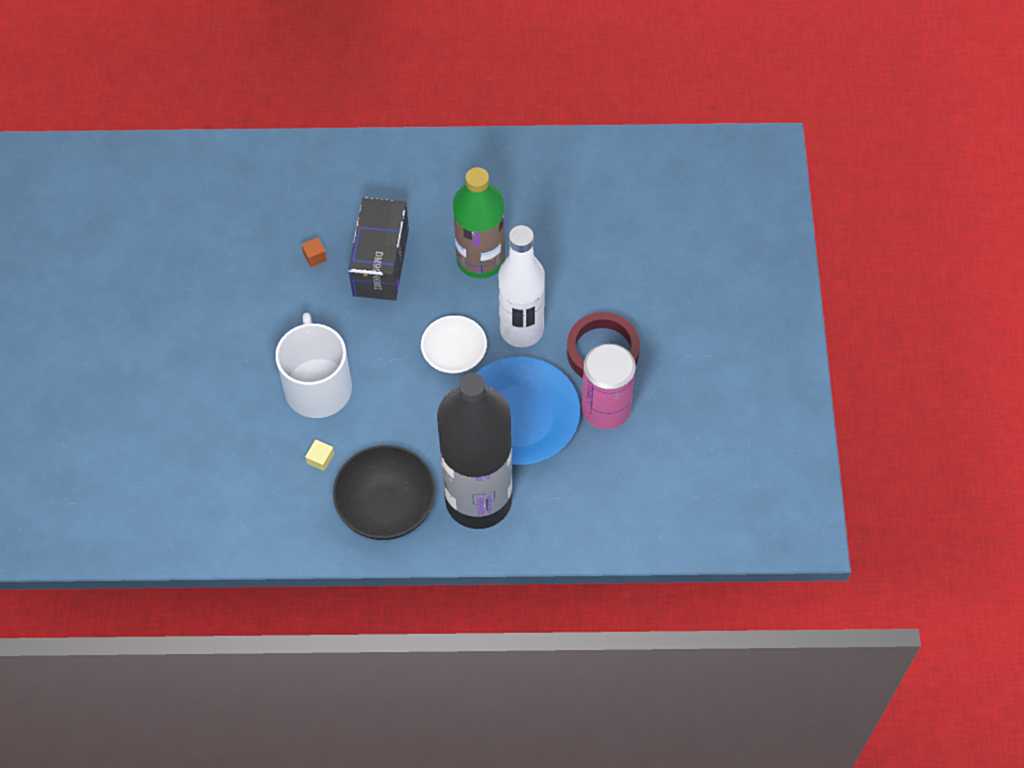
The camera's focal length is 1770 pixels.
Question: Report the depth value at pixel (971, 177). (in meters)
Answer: Roughly 3.43 metres

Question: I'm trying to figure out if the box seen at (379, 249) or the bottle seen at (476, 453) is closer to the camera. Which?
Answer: The bottle

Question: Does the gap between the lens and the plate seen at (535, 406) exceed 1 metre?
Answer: Yes

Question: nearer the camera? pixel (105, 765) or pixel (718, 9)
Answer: Pixel (105, 765)

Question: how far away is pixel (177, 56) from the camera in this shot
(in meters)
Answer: Roughly 3.58 metres

